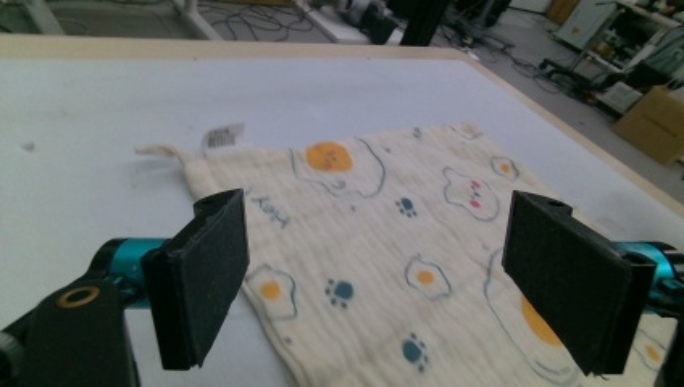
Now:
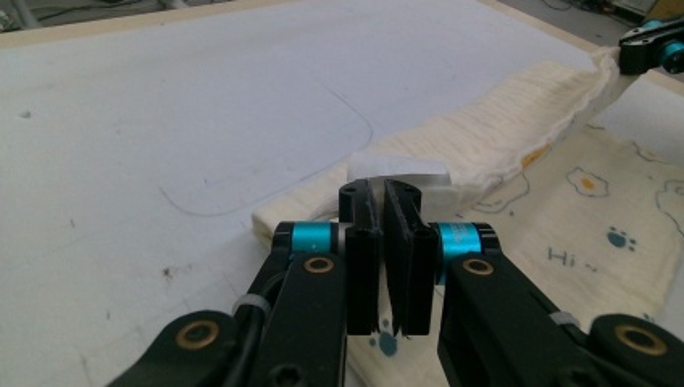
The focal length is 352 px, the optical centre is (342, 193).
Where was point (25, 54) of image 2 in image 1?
[41, 68]
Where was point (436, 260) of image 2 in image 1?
on the gripper
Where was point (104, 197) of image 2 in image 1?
hidden
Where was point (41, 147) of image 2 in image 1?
[39, 192]
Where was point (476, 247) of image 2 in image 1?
on the gripper
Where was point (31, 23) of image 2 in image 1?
[37, 1]
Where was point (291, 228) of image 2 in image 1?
on the gripper
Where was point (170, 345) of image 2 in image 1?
on the gripper
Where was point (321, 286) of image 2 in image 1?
on the gripper
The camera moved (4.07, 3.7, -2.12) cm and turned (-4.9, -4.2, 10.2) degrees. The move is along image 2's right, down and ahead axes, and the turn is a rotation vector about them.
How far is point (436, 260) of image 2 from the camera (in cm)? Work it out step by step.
Same point in image 1: it moves with the camera, so can't triangulate
Estimated depth ≈ 7.9 cm
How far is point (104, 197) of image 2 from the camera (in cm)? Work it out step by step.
Same point in image 1: hidden, so can't triangulate
Estimated depth ≈ 18.5 cm
